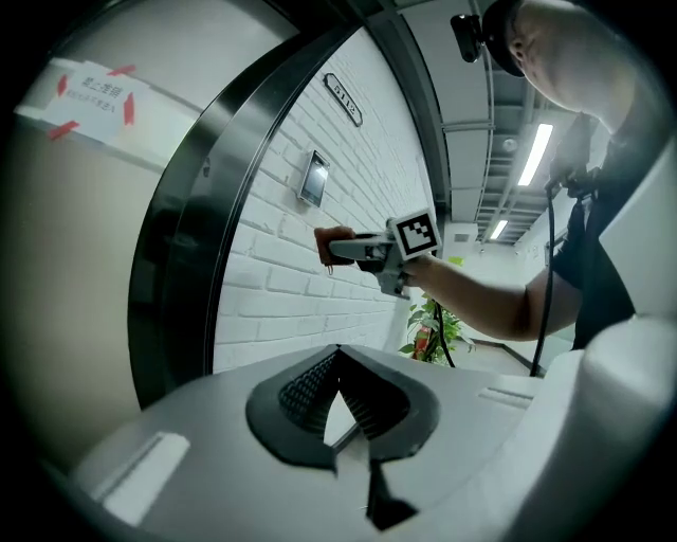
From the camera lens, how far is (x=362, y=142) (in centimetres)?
60.7

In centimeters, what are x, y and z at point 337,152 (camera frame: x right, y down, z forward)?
(-0.4, -41.1, 49.3)

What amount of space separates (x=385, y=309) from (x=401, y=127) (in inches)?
61.10

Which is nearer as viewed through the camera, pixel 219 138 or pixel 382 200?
pixel 219 138

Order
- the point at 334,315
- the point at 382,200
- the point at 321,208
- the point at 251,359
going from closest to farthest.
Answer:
the point at 251,359
the point at 321,208
the point at 334,315
the point at 382,200

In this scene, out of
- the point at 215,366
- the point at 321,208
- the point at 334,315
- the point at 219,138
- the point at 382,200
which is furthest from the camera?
the point at 382,200

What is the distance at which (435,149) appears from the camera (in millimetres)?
1998

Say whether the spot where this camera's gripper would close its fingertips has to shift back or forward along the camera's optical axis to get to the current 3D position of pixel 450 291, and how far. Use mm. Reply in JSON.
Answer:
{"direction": "forward", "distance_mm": 129}

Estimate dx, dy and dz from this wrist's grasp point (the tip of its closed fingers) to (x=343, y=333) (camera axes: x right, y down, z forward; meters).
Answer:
(0.010, 0.222, 0.535)

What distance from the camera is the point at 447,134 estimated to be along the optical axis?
4.638ft

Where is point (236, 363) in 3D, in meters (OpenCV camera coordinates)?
(-0.234, 0.216, 0.296)

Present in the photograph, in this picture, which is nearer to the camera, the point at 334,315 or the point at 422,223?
the point at 422,223

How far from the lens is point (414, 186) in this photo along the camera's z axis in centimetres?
144.5

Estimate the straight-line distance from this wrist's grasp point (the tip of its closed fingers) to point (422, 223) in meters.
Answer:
0.200

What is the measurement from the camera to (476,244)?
3981mm

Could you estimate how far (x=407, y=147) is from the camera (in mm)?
1250

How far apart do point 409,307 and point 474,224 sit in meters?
3.355

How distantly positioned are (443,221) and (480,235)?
1557 millimetres

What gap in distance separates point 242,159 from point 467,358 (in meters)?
5.023

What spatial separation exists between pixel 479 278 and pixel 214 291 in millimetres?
462

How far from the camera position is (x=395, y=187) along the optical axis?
38.27 inches

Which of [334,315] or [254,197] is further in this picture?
[334,315]

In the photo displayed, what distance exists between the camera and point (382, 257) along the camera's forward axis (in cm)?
26.6

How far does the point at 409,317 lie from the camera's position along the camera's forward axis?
5.844ft

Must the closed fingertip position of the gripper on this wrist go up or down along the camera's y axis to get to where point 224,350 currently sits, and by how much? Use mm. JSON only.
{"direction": "down", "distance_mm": 122}

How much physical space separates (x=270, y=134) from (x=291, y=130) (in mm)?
94

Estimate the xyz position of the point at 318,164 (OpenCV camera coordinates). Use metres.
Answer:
(-0.057, -0.293, 0.400)
